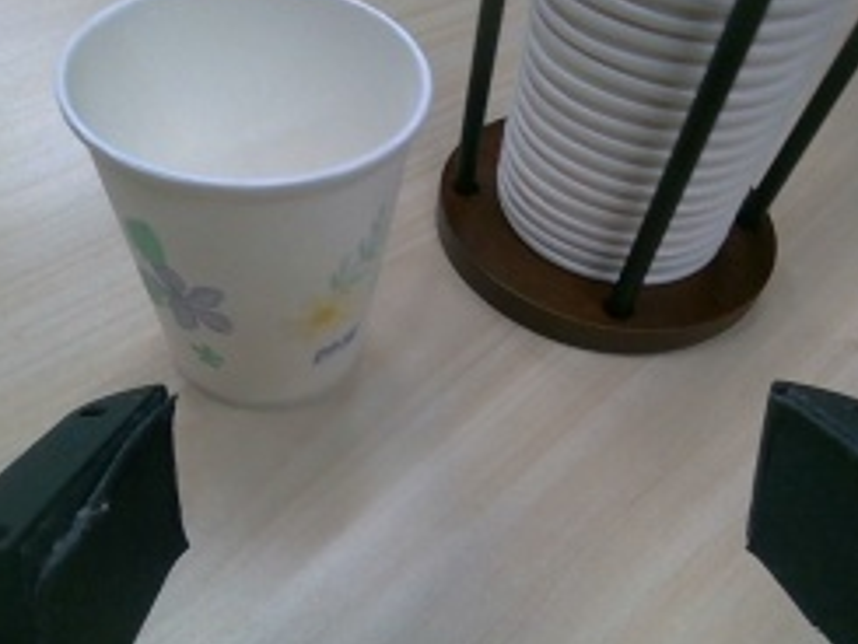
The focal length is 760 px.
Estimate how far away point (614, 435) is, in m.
0.20
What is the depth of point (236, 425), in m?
0.20
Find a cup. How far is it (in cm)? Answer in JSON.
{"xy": [246, 89], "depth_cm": 18.3}
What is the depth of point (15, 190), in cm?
23.8
